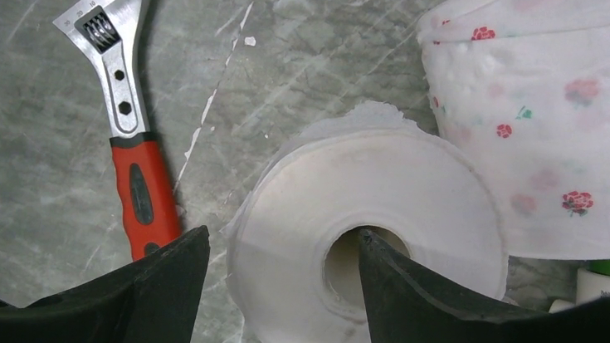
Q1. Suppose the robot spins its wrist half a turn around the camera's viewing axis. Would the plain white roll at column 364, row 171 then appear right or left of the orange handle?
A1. left

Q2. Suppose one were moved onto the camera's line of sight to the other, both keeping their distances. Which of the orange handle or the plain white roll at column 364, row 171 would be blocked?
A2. the orange handle

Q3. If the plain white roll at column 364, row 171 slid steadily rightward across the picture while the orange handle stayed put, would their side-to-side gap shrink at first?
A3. no

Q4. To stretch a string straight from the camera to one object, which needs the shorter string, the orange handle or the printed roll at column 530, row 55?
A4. the printed roll

